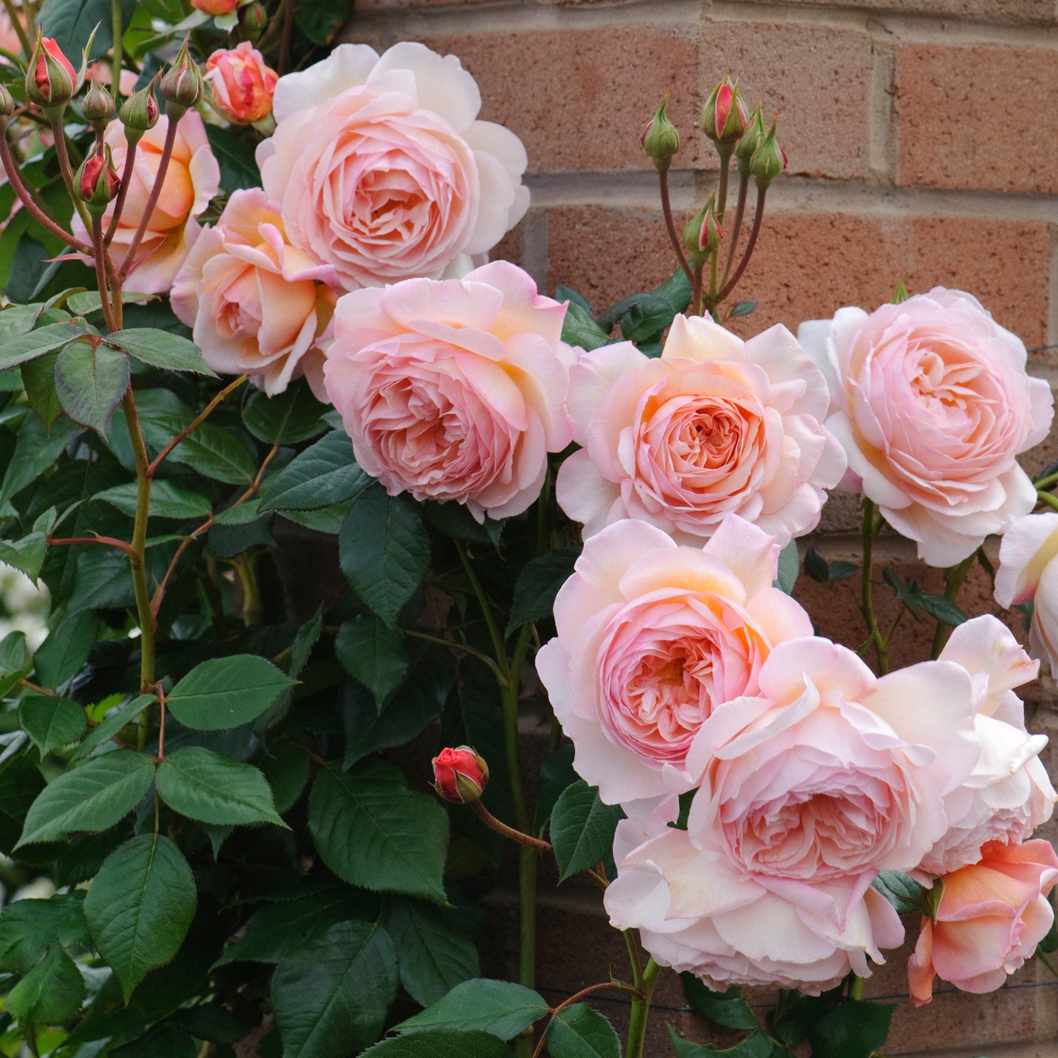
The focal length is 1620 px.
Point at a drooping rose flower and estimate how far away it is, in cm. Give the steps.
Location: (746, 916)
Edge pixels: (611, 885), (896, 946)
Span in the image = sqrt((896 - 611)^2 + (946 - 885)^2) = 291 px
Real span ≈ 9.6 cm
Distance = focal length * real span / span in the image = 1620 * 9.6 / 291 = 53.4 cm
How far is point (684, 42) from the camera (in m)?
0.733
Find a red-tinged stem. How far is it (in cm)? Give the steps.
Location: (151, 200)
Edge pixels: (124, 278), (177, 122)
Span in the image = sqrt((177 - 124)^2 + (278 - 122)^2) = 165 px
Real span ≈ 6.3 cm
Distance = focal length * real span / span in the image = 1620 * 6.3 / 165 = 61.9 cm
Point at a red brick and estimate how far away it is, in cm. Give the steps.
Location: (819, 262)
Edge pixels: (553, 253), (1043, 270)
Span in the image = sqrt((1043 - 553)^2 + (270 - 253)^2) = 490 px
Real span ≈ 23.1 cm
Distance = focal length * real span / span in the image = 1620 * 23.1 / 490 = 76.4 cm
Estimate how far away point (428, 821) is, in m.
0.672
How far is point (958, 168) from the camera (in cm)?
76.7
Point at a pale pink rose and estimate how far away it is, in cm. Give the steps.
Location: (833, 765)
Edge pixels: (689, 818), (973, 717)
Span in the image = sqrt((973 - 689)^2 + (818 - 717)^2) = 301 px
Real span ≈ 9.7 cm
Distance = focal length * real span / span in the image = 1620 * 9.7 / 301 = 52.2 cm
